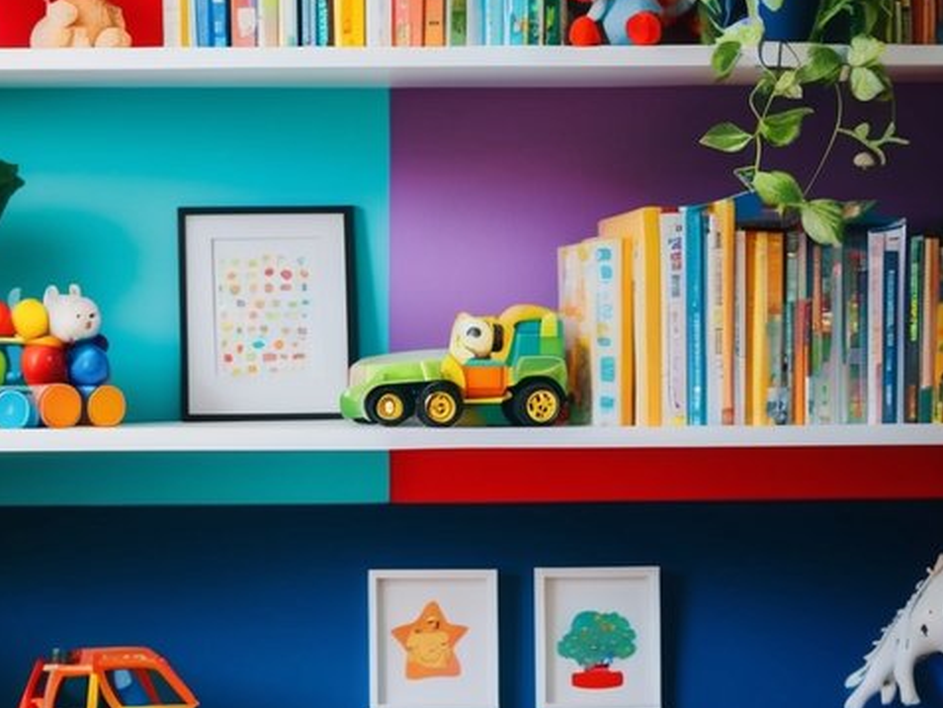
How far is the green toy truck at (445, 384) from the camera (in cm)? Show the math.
Edge pixels: (349, 372), (569, 372)
Actual span: about 28.3 cm
Span in the image = 569 - 349 = 220 px
Focal length: about 2150 px
Depth = focal length * actual span / span in the image = 2150 * 28.3 / 220 = 276.6 cm
